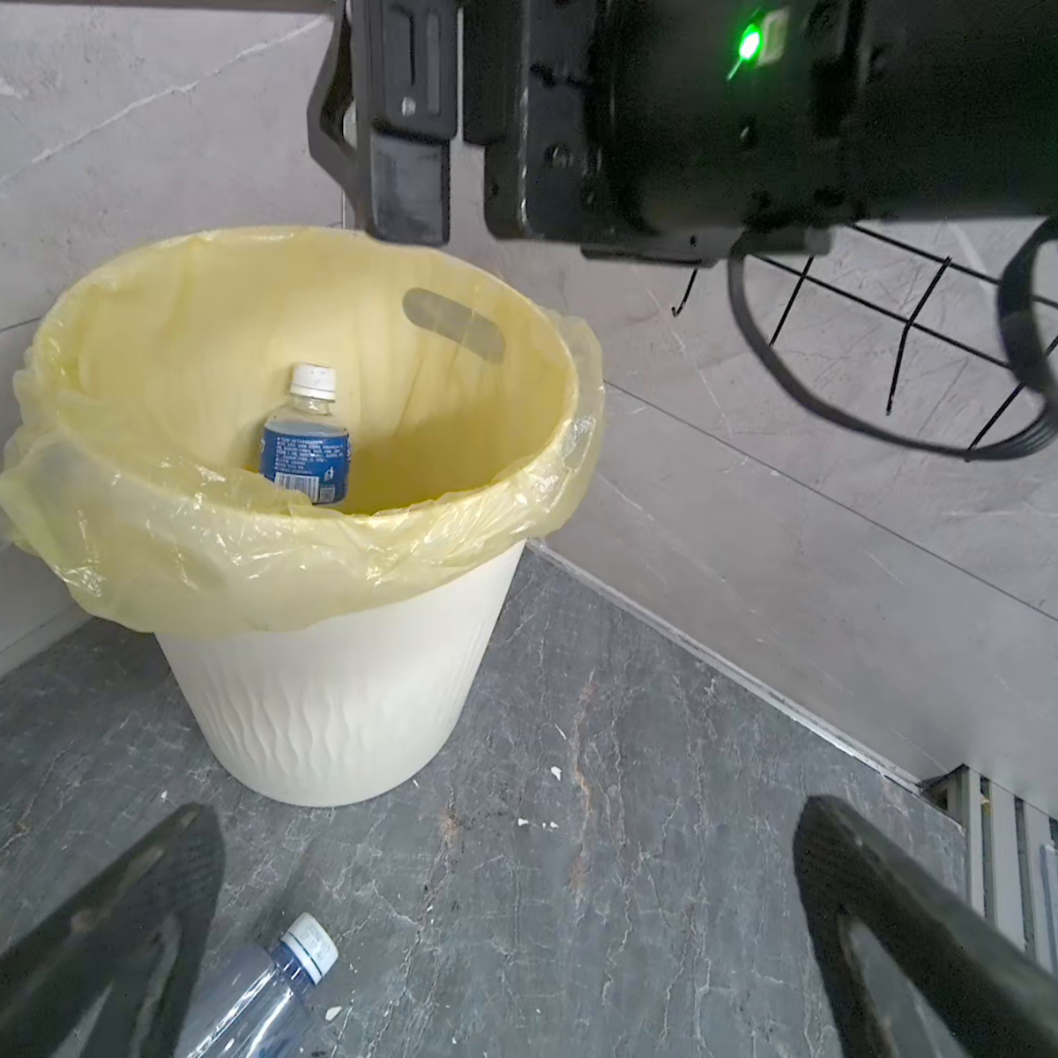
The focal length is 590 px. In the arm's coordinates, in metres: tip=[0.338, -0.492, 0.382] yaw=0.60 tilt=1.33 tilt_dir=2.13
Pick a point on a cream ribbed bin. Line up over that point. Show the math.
Cream ribbed bin: at (342, 715)
Going straight down, the gripper lands: below the picture
Error right in the picture: about -0.058 m
Error up in the picture: about 0.142 m
Picture right, in the arm's axes = (cos(yaw), sin(yaw)) = (cos(0.60), sin(0.60)) = (0.825, 0.565)
Picture up, in the arm's axes = (-sin(yaw), cos(yaw)) = (-0.565, 0.825)
Move = error right * picture right + error up * picture up = -0.058 * (0.825, 0.565) + 0.142 * (-0.565, 0.825) = (-0.128, 0.084) m
Target = tip + move = (0.338, -0.492) + (-0.128, 0.084) = (0.210, -0.408) m
Length of the move = sqrt((-0.128)^2 + 0.084^2) = 0.153 m
Lined up before moving (within 0.02 m)? 0.153 >= 0.02, so no
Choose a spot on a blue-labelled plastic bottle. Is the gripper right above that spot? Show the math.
Blue-labelled plastic bottle: at (307, 448)
Going straight down, the gripper lands: below the picture
Error right in the picture: about -0.112 m
Error up in the picture: about 0.299 m
Picture right, in the arm's axes = (cos(yaw), sin(yaw)) = (cos(0.60), sin(0.60)) = (0.825, 0.565)
Picture up, in the arm's axes = (-sin(yaw), cos(yaw)) = (-0.565, 0.825)
Move = error right * picture right + error up * picture up = -0.112 * (0.825, 0.565) + 0.299 * (-0.565, 0.825) = (-0.261, 0.183) m
Target = tip + move = (0.338, -0.492) + (-0.261, 0.183) = (0.077, -0.309) m
Length of the move = sqrt((-0.261)^2 + 0.183^2) = 0.319 m
Lined up (within 0.02 m)? 0.319 >= 0.02, so no
